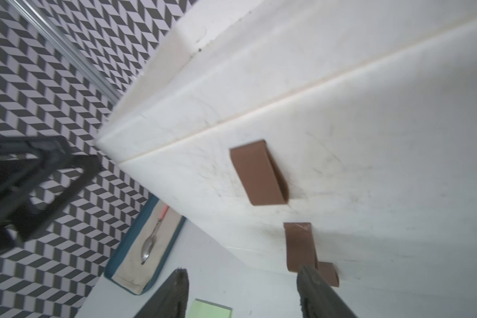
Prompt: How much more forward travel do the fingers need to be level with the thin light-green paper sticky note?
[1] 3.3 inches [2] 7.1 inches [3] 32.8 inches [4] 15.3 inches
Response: [1]

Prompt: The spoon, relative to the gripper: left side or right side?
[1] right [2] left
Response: [2]

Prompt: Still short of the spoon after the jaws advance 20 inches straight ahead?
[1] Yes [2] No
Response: [2]

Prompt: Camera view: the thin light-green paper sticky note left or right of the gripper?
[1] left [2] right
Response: [1]

